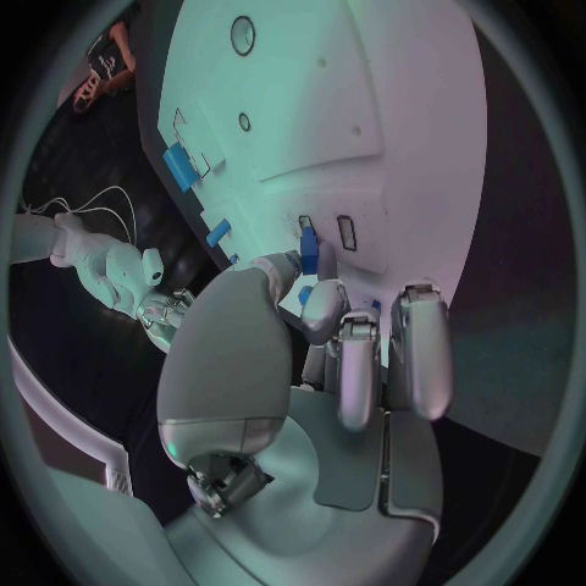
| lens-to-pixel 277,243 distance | 19.2 centimeters. |
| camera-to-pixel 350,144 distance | 7.1 centimeters. |
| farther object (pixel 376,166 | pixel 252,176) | Pixel 252,176. |
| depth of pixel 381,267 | 11.6 centimeters. |
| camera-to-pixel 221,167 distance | 16.5 centimeters. |
